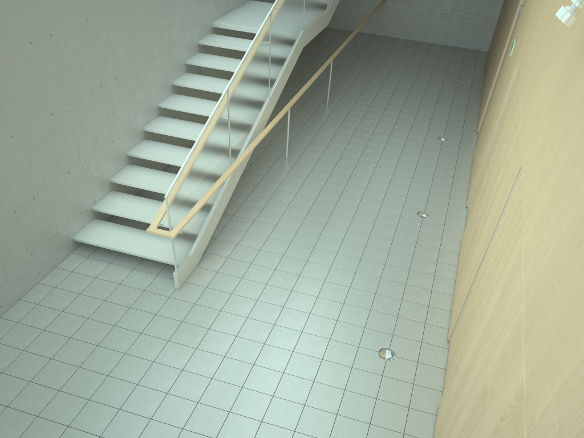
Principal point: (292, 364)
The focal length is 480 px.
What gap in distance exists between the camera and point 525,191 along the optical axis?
342cm

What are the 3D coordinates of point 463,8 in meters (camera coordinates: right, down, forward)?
(4.53, -9.39, 12.81)

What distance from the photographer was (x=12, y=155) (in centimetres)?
486

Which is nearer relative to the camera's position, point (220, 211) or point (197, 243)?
point (197, 243)

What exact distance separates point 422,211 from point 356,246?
150cm

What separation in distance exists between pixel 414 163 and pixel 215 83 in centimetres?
353

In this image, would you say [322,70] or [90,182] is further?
[322,70]

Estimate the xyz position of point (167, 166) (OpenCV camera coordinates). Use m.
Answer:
(-2.00, -3.17, 7.77)

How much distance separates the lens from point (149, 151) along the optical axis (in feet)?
21.9

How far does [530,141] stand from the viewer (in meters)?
3.76

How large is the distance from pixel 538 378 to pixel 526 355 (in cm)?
30

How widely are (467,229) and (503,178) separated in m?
1.84

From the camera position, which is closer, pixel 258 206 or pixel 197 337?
pixel 197 337

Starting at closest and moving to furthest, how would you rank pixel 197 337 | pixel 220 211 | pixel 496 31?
pixel 197 337, pixel 220 211, pixel 496 31

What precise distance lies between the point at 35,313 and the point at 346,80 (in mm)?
9157

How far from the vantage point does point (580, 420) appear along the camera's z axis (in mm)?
1585

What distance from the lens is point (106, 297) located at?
557 centimetres

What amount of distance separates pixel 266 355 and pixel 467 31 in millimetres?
12986

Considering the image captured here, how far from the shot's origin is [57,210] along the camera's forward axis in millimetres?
5663

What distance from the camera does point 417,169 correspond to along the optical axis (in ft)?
27.0

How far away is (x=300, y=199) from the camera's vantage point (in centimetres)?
731

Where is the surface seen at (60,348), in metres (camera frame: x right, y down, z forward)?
(-2.39, -0.16, 4.99)

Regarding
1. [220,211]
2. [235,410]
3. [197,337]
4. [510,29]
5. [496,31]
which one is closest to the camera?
[235,410]
